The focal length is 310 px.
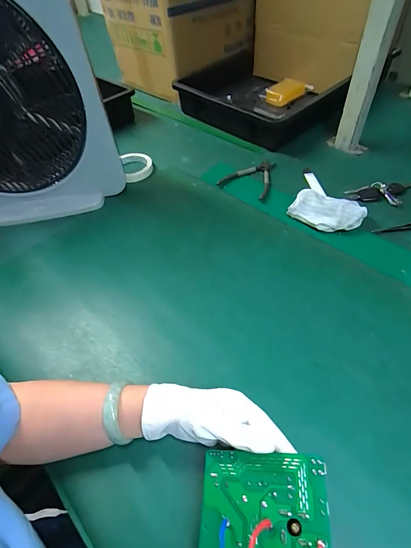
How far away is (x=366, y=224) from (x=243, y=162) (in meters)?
0.310

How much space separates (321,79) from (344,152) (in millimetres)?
452

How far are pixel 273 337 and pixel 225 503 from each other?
0.217 m

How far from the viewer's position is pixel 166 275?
553mm

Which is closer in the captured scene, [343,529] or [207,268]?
[343,529]

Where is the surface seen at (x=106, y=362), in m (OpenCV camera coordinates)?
(-0.139, 0.127, 0.423)

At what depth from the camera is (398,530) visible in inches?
10.98

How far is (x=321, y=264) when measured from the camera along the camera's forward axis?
50.8cm

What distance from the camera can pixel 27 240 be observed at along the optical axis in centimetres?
60.5

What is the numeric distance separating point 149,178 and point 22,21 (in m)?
0.326

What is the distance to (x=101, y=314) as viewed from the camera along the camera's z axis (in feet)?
1.614

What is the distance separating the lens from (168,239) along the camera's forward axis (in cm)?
61.2

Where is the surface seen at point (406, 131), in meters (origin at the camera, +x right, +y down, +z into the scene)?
(0.491, -0.343, 0.773)

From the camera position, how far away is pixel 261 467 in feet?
0.875

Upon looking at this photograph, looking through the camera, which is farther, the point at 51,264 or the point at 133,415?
the point at 51,264

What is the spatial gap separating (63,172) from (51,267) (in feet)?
0.623

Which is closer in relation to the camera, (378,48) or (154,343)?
(154,343)

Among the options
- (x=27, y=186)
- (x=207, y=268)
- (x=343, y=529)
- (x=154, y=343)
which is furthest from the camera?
(x=27, y=186)

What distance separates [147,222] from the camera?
0.645m

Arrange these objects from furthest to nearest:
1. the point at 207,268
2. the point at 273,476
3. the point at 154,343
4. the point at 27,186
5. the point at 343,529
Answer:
the point at 27,186 → the point at 207,268 → the point at 154,343 → the point at 343,529 → the point at 273,476

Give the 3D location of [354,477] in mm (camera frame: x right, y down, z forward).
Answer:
(161, 221, 312)

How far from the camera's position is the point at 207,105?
2.669 ft

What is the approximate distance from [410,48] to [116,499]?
1.196m
